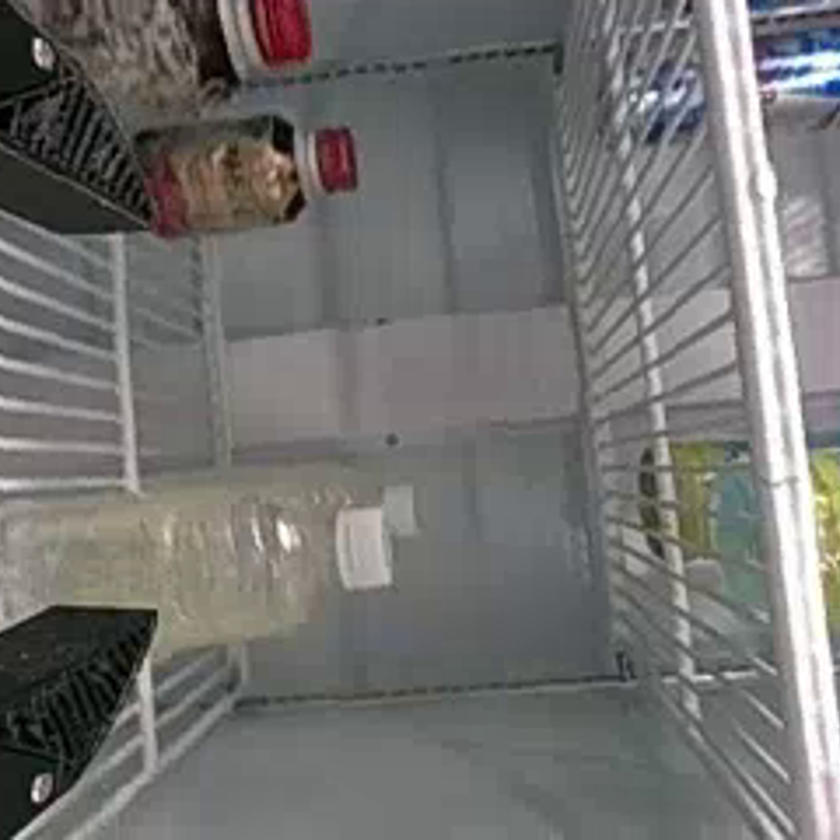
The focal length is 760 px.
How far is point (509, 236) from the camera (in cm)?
59.5
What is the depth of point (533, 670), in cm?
55.3
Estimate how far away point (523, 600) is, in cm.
57.5
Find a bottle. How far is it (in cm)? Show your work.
Position in the image: (236, 169)
Edge pixels: (244, 121), (258, 225)
Span in the image = √((258 − 244)² + (225 − 121)²) = 105 px
Physical span ≈ 5.8 cm
Depth = focal length × physical span ÷ span in the image = 760 × 5.8 ÷ 105 = 42.0 cm
